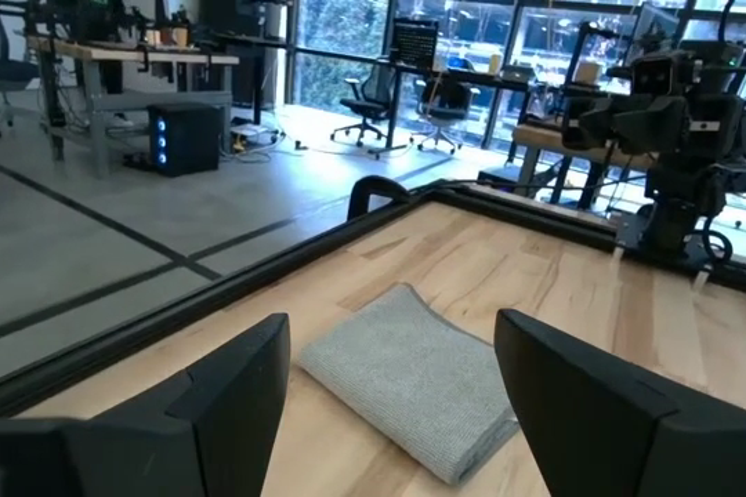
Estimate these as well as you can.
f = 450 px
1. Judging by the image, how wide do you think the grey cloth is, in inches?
About 6 inches
